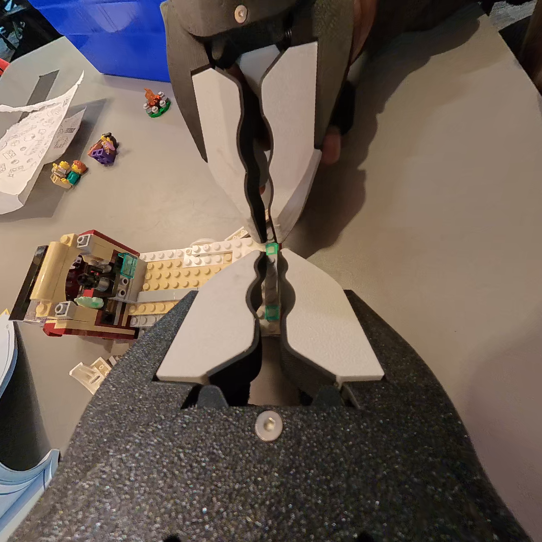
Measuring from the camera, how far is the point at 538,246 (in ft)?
0.424

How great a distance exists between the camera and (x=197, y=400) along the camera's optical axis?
6.0cm

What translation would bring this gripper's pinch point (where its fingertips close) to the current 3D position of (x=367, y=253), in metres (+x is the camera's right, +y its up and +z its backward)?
(0.066, 0.002, -0.010)

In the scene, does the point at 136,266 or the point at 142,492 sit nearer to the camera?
the point at 142,492

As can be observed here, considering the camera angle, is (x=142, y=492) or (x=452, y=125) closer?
(x=142, y=492)

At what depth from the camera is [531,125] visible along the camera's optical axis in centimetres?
15.3

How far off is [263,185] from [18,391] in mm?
267

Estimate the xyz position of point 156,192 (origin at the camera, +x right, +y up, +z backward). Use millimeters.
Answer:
(-115, 79, -229)

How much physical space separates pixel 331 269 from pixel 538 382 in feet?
0.374

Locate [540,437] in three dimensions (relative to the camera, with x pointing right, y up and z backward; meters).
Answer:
(0.124, -0.076, -0.104)

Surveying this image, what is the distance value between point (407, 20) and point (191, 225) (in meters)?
0.240

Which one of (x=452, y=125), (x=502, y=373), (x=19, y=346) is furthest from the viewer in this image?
(x=19, y=346)

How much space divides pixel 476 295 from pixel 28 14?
7.798 feet

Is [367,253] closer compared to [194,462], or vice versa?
[194,462]

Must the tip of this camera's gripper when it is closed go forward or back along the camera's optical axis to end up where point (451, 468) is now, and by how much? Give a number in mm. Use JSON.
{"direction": "back", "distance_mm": 97}

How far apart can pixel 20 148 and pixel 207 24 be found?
1.092 feet

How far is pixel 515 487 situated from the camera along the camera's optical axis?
0.332 feet

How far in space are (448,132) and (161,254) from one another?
0.232 metres

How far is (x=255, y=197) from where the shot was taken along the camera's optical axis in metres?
0.136

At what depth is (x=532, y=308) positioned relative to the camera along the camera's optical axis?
0.120 m

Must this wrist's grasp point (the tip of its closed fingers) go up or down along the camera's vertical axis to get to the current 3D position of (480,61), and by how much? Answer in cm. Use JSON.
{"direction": "up", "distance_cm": 15.6}

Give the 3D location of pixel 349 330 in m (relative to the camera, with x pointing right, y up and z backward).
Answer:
(0.027, -0.020, -0.077)

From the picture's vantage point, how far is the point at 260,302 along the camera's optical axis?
0.109m

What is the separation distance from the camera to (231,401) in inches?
5.64

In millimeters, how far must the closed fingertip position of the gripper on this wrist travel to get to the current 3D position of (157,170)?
182

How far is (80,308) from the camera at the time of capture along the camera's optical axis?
0.132 metres

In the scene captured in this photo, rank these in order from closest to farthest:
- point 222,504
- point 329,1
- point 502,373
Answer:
point 222,504 < point 329,1 < point 502,373
